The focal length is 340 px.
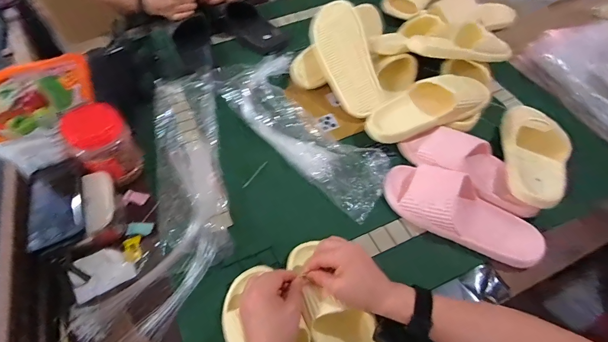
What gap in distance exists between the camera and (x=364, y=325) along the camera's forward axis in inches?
18.34

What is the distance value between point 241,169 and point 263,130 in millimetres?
99

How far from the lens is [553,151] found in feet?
2.173

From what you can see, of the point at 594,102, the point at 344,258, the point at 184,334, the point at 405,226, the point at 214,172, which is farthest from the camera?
the point at 594,102

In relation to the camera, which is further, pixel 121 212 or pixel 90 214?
pixel 121 212

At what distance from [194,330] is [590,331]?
3.256 feet

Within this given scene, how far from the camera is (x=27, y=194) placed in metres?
0.540

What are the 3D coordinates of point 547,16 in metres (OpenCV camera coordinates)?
(0.766, -0.486, 1.064)

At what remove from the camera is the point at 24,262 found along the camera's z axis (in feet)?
1.597

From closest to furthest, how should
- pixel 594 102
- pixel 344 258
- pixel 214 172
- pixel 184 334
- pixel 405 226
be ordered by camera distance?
pixel 344 258, pixel 184 334, pixel 405 226, pixel 214 172, pixel 594 102

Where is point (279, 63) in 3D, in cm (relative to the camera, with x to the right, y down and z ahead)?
(-5.6, -25.3, 79.3)

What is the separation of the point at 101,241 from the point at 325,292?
14.86 inches

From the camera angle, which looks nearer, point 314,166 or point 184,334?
point 184,334

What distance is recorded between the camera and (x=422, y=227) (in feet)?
1.863

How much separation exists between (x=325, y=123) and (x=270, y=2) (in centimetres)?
53.6

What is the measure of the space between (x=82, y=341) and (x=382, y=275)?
1.406 feet

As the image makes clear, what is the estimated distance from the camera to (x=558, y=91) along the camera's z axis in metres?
0.758

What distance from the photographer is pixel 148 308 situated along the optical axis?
0.513 meters

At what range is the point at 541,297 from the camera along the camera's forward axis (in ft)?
3.783

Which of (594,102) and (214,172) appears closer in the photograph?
(214,172)

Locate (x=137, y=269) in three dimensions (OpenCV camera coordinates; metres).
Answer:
(-0.268, 0.159, 0.544)

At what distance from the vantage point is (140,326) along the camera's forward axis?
0.500 m

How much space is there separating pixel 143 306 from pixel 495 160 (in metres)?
0.650
